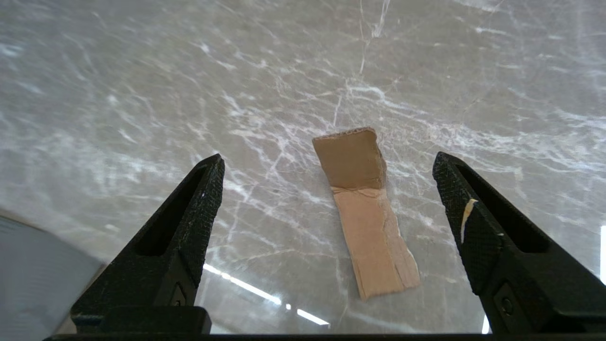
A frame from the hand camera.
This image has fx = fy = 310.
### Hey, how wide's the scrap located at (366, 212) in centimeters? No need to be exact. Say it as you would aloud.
Four centimetres.

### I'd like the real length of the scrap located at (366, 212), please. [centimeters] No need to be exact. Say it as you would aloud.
Eleven centimetres.

